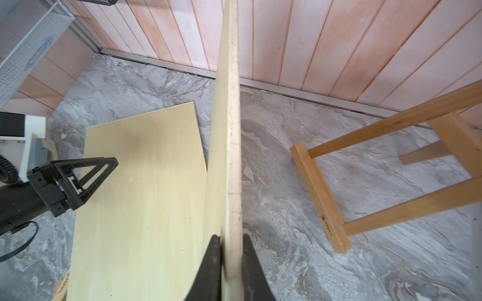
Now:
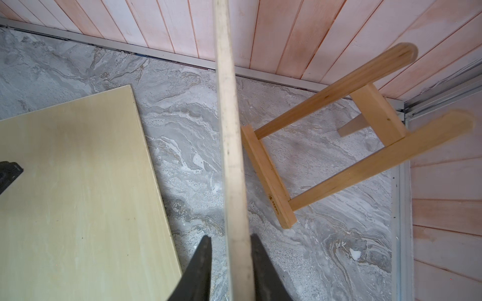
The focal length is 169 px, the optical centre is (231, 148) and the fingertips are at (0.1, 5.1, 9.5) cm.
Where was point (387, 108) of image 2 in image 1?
[476, 139]
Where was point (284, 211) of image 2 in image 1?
[338, 234]
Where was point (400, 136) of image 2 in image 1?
out of view
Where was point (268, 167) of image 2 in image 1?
[321, 187]
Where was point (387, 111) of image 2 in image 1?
[476, 141]
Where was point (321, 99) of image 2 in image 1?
[391, 125]
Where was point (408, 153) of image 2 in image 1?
out of view
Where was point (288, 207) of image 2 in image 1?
[342, 231]
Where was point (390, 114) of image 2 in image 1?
[479, 145]
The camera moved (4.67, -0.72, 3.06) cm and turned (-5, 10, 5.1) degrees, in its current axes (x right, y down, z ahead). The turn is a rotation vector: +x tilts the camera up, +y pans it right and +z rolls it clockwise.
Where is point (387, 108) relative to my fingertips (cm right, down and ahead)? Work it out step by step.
In image 1: (476, 139)
Lens distortion: small, but non-square pixels can throw off triangulation
Estimated depth ≈ 16.9 cm
Right of the camera ≈ 15.8 cm
Down from the camera ≈ -3.7 cm
Offset = (right, down, depth) - fingertips = (15.8, -3.7, 16.9) - (0.1, 5.1, 9.5) = (15.7, -8.8, 7.4) cm
Is that point where the fingertips would close? no
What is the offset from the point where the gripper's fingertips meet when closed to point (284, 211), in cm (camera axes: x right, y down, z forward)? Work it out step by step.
In image 1: (338, 234)
Lens distortion: small
With the camera's turn undone = (338, 234) rotated by (5, -10, -5.1) degrees = (303, 202)
Shift in x = 303 - 284 = 19 px
Pixels from centre = 303 - 231 = 72 px
Depth = (focal length · move right - pixels from centre · move ahead) / shift = (169 · 4.67 - 72 · 3.06) / 19 = (789.23 - 220.32) / 19 = 568.91 / 19 = 29.9 cm
Right of the camera ≈ 9.4 cm
Down from the camera ≈ 10.4 cm
Offset = (right, down, depth) - fingertips = (9.4, 10.4, 29.9) - (0.1, 5.1, 9.5) = (9.3, 5.3, 20.4) cm
Is that point where the fingertips would close? no
